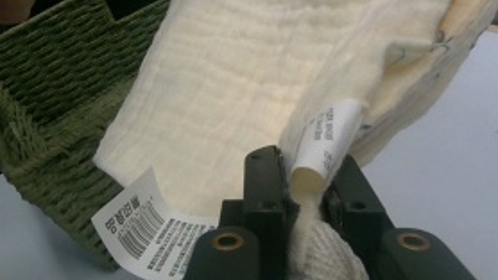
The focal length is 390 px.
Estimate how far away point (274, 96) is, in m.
0.148
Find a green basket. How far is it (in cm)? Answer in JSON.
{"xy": [52, 70], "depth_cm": 44.1}
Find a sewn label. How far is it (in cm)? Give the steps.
Location: (330, 130)
Endpoints: (306, 125), (348, 146)
Apparent size = √((348 - 306)² + (146 - 125)²) = 47 px
Physical size ≈ 1.2 cm
Depth = focal length × physical size / apparent size = 390 × 1.2 / 47 = 10.0 cm
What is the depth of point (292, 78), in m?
0.145
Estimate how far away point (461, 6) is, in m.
0.108
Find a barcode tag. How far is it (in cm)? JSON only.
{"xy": [147, 232], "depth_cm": 13.8}
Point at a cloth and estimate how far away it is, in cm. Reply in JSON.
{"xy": [309, 26], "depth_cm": 14.9}
